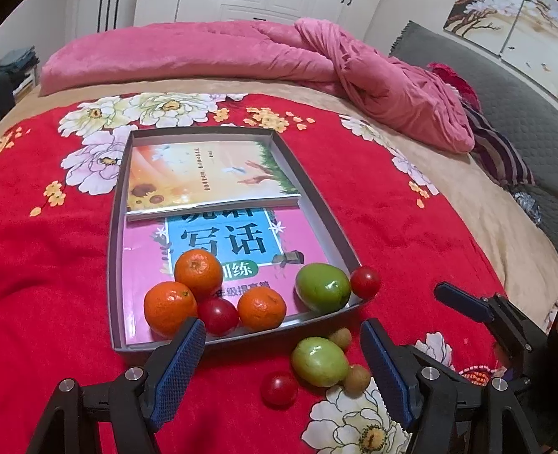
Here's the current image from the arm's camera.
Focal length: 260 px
Depth ordering question: the spot at pixel (489,369) in front of the spot at pixel (101,349) relative to the camera? Format: JSON -> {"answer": false}
What distance is the spot at pixel (150,317) from the camera at? Give it in metres. Roughly is fine. Format: JSON -> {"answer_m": 0.15}
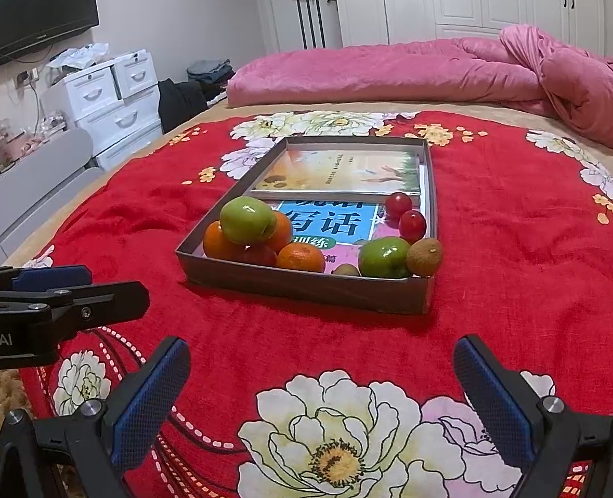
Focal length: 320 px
Depth ordering question: the spot at pixel (522,46) in front of the spot at pixel (258,38) relative to the camera? Format: JSON -> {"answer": true}
What distance is the spot at pixel (432,60) from the camera at? Give it in metres. Roughly is fine. Format: JSON -> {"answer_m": 0.72}
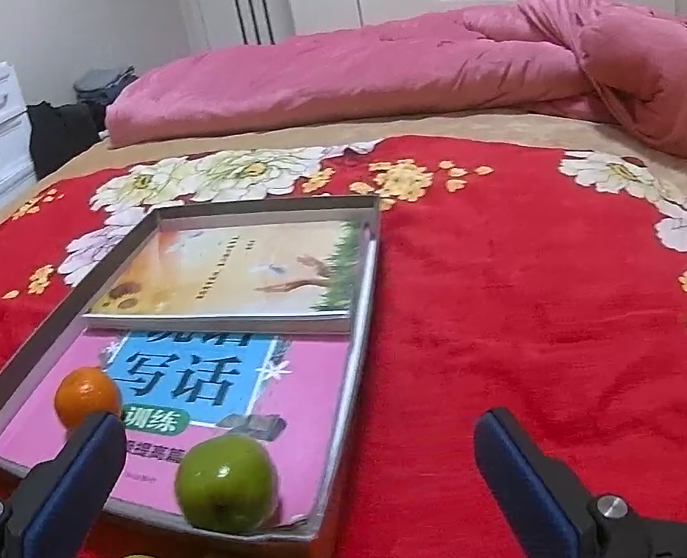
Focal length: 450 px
Depth ordering question: the spot at pixel (409,81) in front of the spot at pixel (41,84) relative to the camera? Format: JSON -> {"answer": true}
What distance is the spot at pixel (415,391) from the camera at? Give it in metres. Roughly is fine. Format: JSON -> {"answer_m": 0.23}
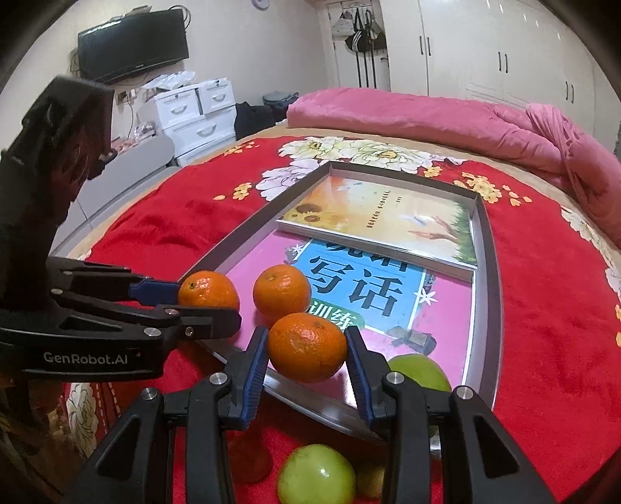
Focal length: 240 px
Depth ordering question: the spot at pixel (146,203) in front of the spot at pixel (173,154) relative to the camera? Format: JSON -> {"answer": true}
What distance is the spot at pixel (273,131) from the camera at? Give it in metres. Roughly is fine. Format: JSON -> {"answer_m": 0.73}
